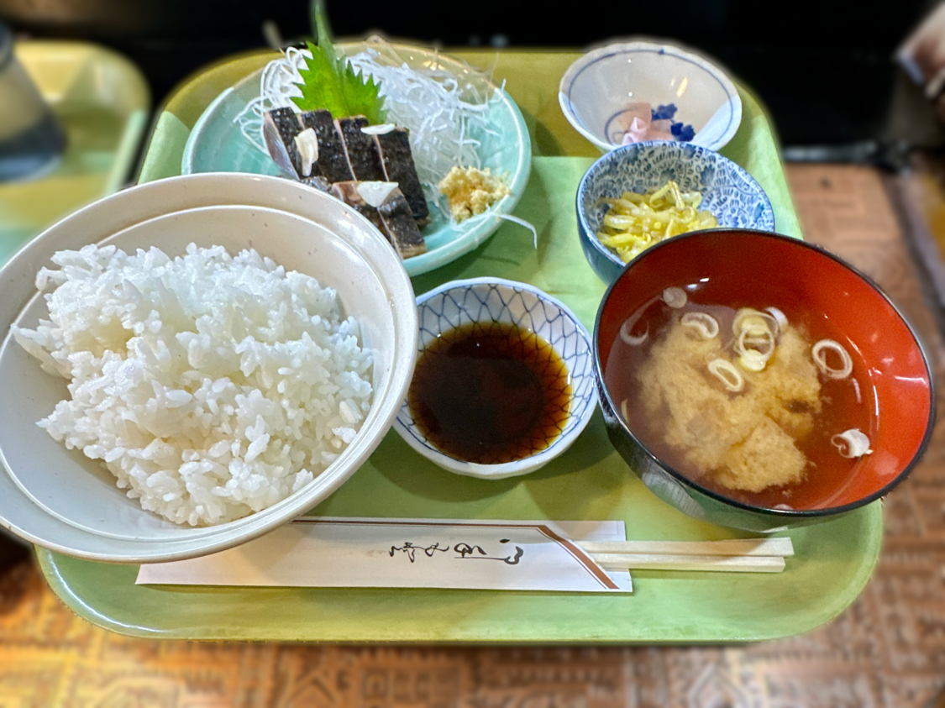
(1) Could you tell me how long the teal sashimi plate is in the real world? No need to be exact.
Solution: 16 centimeters.
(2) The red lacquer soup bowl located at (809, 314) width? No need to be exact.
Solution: 13 centimeters.
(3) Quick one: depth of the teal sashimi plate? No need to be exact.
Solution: 39 centimeters.
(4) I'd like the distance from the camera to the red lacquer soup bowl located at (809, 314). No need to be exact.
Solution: 33 centimeters.
